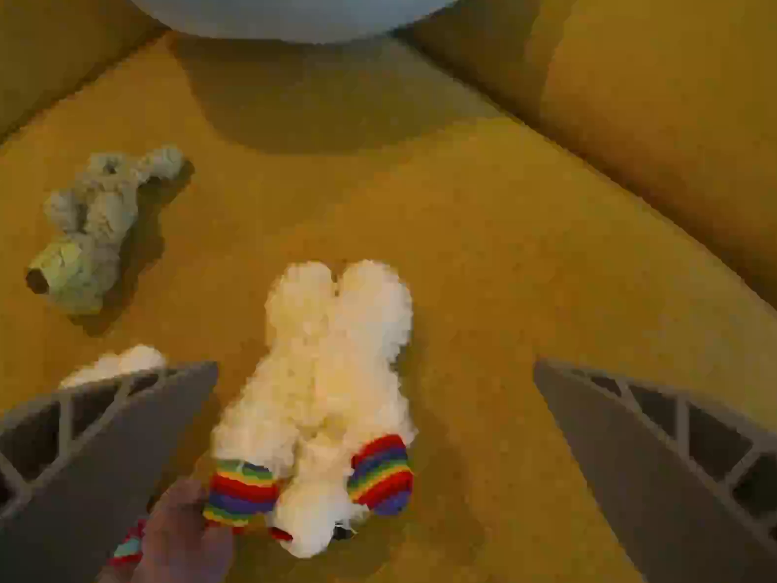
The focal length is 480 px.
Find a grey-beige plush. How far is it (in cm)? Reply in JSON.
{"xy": [99, 224], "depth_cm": 31.5}
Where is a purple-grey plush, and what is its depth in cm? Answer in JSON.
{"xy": [170, 572], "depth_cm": 19.3}
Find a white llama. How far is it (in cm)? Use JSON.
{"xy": [332, 388], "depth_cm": 22.5}
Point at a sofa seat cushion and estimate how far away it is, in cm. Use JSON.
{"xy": [495, 224], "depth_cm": 34.0}
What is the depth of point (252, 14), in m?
0.312
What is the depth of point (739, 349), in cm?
29.6
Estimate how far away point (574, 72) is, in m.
0.419
